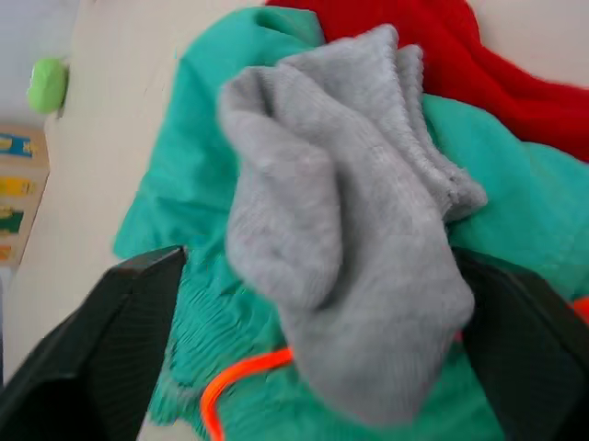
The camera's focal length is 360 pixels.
Along its longest axis, the sock @ 336,233 measures 10.0 centimetres.
The real-world width of the sock @ 336,233 is close to 5.4 centimetres.
The red fabric @ 545,112 is at a depth of 10.1 centimetres.
In camera coordinates, the sock @ 336,233 has a depth of 7.7 centimetres.
